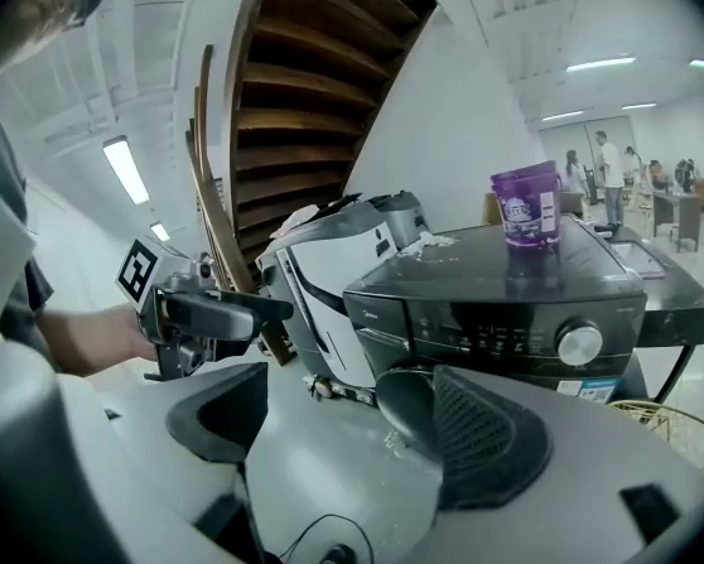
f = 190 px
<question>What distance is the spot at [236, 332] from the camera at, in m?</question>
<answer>0.130 m.</answer>
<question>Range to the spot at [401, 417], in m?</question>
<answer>0.471 m.</answer>
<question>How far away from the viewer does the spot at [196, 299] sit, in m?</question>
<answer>0.142 m.</answer>
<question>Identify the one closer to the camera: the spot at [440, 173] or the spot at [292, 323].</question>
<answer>The spot at [292, 323].</answer>
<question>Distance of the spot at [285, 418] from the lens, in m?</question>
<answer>1.114 m.</answer>
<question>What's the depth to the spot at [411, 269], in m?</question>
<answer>0.471 m.</answer>
